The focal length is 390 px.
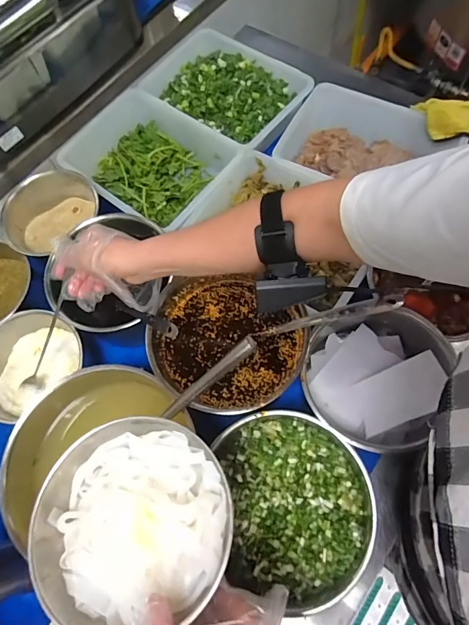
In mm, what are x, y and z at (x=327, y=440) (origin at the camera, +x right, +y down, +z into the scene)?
(110, 151, 458)

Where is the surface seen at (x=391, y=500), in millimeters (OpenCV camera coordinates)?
(206, 246, 510)

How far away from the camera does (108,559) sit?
30.3 centimetres

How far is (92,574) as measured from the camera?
11.89 inches

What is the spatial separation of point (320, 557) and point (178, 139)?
26.79 inches

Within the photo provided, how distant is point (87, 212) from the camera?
2.202ft

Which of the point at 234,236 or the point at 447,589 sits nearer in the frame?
the point at 447,589

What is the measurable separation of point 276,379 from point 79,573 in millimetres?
279

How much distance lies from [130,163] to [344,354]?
1.550 ft

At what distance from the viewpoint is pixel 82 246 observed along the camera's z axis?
423 mm

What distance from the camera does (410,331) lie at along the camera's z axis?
489mm

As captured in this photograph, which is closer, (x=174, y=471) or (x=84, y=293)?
(x=174, y=471)

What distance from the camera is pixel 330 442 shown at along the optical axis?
0.46 metres

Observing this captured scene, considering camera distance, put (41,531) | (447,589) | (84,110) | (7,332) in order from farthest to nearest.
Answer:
1. (84,110)
2. (7,332)
3. (41,531)
4. (447,589)

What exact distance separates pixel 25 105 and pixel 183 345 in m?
0.67

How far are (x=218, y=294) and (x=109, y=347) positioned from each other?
0.642ft

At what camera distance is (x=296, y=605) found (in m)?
0.39

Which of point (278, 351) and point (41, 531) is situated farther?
point (278, 351)

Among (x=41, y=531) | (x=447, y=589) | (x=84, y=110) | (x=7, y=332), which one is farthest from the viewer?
(x=84, y=110)

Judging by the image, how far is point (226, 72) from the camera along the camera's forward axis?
72.9 centimetres

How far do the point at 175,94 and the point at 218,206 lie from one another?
0.845 ft

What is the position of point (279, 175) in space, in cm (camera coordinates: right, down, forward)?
(7.4, -22.5, 63.6)

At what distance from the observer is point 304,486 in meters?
0.47
